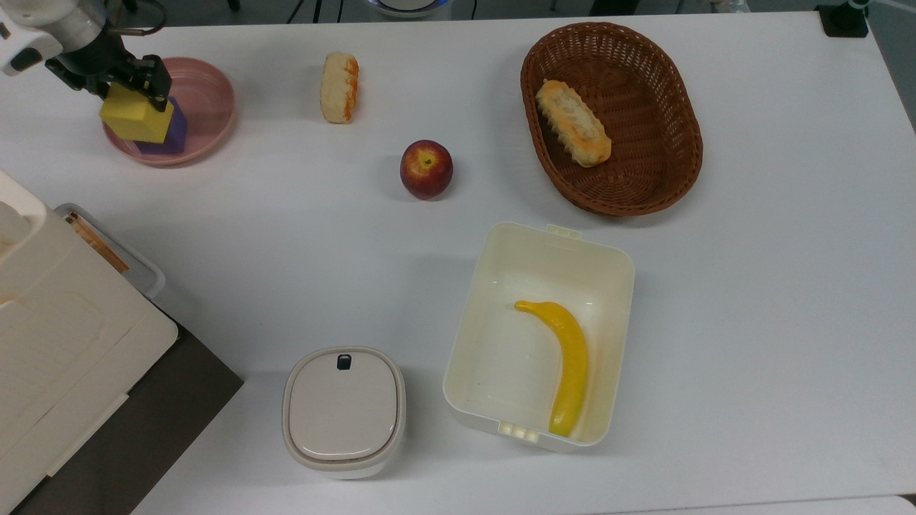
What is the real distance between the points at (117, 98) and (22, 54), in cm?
21.0
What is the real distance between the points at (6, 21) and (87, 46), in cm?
7.6
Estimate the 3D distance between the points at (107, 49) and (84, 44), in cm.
3.8
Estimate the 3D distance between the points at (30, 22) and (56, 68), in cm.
15.1
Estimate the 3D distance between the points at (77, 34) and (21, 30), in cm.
5.1
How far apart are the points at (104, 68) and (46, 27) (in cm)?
9.4
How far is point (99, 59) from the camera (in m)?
0.745
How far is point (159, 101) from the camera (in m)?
0.869
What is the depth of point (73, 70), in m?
0.753
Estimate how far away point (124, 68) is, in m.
0.786
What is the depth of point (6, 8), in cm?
64.7
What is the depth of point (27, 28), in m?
0.668
